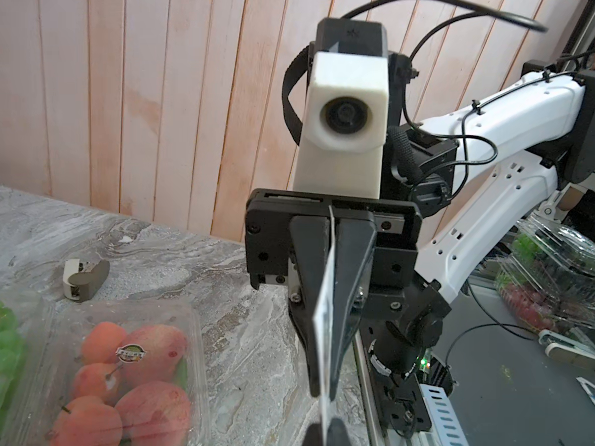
Operator: I want to know the distance between the gripper fingertips and the thin white sheet at [324, 330]. Measure in mm.
Robot: 31 mm
